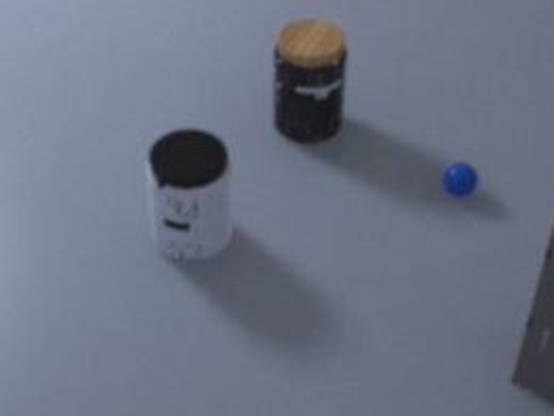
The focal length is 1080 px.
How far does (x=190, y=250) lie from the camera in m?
1.14

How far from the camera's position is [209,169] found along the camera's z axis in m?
1.08

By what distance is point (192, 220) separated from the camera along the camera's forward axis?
1109 mm

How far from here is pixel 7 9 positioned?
4.887ft

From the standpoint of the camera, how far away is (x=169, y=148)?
3.631ft

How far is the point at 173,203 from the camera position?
1.09 m

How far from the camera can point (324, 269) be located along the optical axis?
3.774 ft
